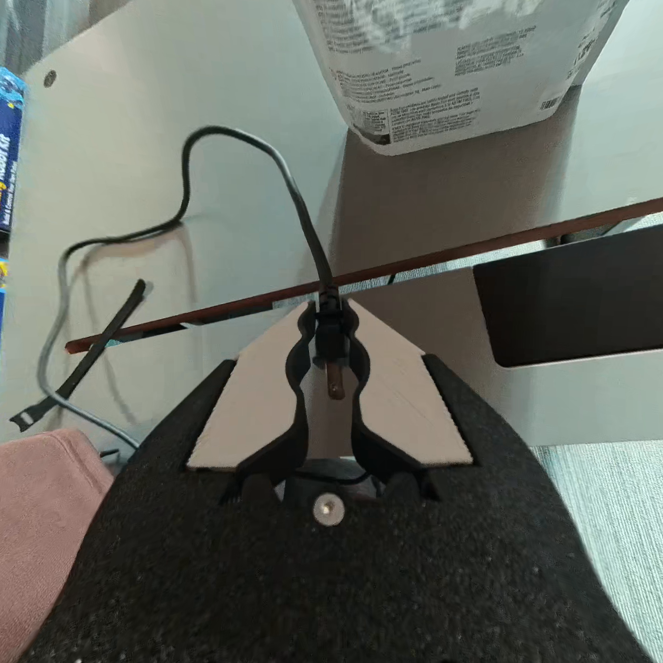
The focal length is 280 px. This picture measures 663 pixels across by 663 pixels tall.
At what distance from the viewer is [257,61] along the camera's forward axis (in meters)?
0.367

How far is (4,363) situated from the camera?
0.437 metres

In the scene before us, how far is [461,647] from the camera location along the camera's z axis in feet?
0.123

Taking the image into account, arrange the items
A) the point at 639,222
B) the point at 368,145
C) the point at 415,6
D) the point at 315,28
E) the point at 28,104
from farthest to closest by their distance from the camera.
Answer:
the point at 28,104 > the point at 368,145 > the point at 639,222 > the point at 315,28 > the point at 415,6

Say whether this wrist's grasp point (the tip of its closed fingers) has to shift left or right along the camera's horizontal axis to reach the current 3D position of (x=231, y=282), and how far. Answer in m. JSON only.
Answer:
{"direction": "left", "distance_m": 0.118}

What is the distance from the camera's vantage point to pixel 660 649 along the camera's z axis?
66.5 centimetres

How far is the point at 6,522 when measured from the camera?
20.7 centimetres

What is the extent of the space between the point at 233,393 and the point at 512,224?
10.90 inches

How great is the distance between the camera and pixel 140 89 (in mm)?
432

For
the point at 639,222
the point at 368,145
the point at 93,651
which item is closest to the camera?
the point at 93,651

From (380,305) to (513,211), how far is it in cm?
14.4

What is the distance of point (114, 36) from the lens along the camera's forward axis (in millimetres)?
473

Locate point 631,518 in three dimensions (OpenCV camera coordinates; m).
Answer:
(0.770, 0.479, 0.714)

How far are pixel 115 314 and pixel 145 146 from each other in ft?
0.822

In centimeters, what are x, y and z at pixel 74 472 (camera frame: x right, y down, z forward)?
(-23.7, 13.0, 25.6)

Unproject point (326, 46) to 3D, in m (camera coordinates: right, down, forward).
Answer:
(-0.004, -0.220, 0.214)

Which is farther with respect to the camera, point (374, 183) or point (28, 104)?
point (28, 104)

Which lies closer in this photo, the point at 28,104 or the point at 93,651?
the point at 93,651

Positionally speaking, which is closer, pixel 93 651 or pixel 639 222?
pixel 93 651

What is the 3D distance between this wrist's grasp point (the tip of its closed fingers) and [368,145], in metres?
0.238

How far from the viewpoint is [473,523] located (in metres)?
0.050

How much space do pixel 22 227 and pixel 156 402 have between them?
43.5 centimetres

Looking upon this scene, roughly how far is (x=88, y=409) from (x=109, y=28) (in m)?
0.641

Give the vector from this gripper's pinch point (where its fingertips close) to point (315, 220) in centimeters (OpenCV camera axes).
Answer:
(-1.7, -10.8, 15.5)

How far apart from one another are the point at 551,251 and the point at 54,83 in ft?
2.752

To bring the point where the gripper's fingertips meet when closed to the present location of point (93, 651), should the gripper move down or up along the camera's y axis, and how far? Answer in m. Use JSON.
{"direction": "down", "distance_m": 0.056}

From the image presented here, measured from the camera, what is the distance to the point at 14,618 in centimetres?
17.8
